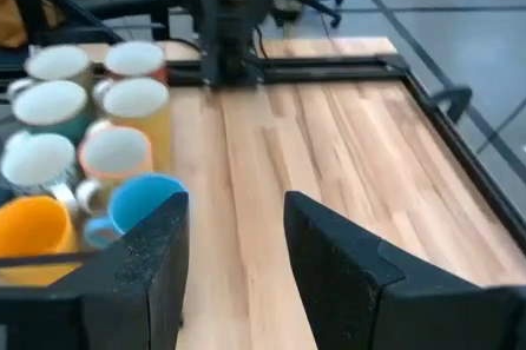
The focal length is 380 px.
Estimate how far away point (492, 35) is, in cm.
274.3
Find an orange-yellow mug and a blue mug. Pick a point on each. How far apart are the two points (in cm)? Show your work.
Orange-yellow mug: pixel (27, 228), depth ≈ 41.2 cm
Blue mug: pixel (143, 192), depth ≈ 43.7 cm
Offset in the image plane ≈ 12.6 cm
Depth offset = 43.7 - 41.2 = 2.5 cm
Total distance = sqrt(offset in the image plane^2 + depth offset^2) = sqrt(12.6^2 + 2.5^2) = 12.8 cm
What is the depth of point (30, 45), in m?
0.700
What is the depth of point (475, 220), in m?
0.560
